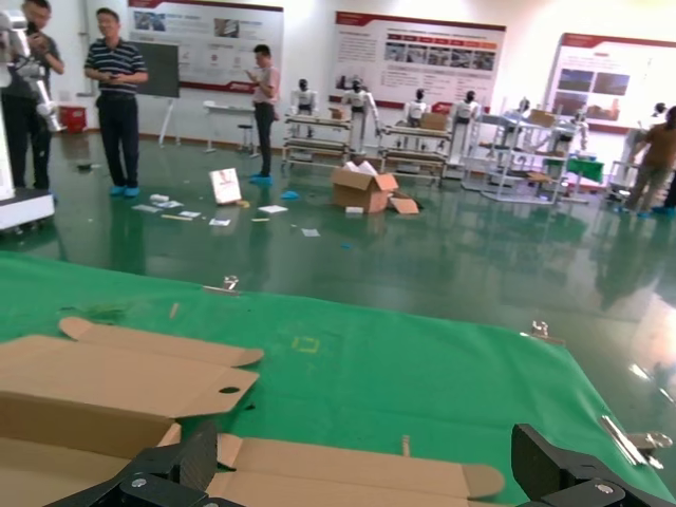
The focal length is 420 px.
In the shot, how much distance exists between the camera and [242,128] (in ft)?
19.222

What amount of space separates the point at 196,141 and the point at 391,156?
116.38 inches

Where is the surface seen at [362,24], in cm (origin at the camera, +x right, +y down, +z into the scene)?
(29.7, -304.5, 540.8)

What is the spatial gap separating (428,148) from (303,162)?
5.888 feet

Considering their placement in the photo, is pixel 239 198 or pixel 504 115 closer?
pixel 239 198

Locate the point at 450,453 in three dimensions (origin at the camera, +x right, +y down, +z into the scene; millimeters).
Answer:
(125, 224, 466)

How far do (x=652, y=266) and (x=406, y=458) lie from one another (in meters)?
3.905

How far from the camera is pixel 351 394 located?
1.788 feet

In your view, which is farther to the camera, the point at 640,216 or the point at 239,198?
the point at 640,216

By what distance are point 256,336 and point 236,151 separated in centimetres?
612.8

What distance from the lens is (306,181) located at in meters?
5.448

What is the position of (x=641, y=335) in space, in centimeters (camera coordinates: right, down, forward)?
(168.0, 44.2, 228.1)

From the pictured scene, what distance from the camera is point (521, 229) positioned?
163.21 inches

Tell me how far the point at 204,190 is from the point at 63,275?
3954 mm

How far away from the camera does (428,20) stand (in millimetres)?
5207

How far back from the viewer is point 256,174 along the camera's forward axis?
534.4 centimetres

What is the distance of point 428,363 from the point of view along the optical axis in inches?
24.82

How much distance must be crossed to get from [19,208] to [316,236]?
2.168 m

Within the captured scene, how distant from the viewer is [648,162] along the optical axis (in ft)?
14.111

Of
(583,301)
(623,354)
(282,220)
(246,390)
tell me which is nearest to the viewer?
(246,390)

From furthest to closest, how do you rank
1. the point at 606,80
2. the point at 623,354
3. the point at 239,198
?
the point at 606,80, the point at 239,198, the point at 623,354

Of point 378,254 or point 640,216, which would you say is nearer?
point 378,254

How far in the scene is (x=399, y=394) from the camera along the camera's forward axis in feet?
1.823
